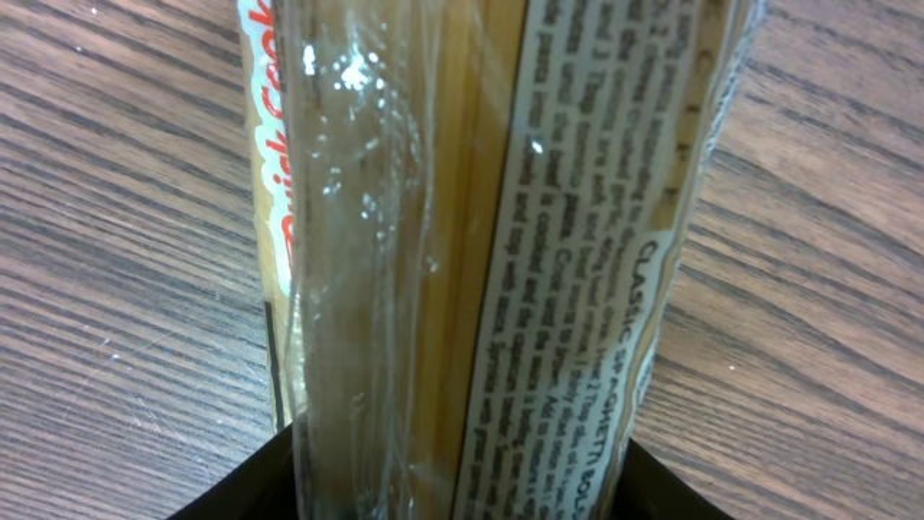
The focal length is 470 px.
Up or down in my own frame, to aim at the packet at (501, 122)?
Answer:
Up.
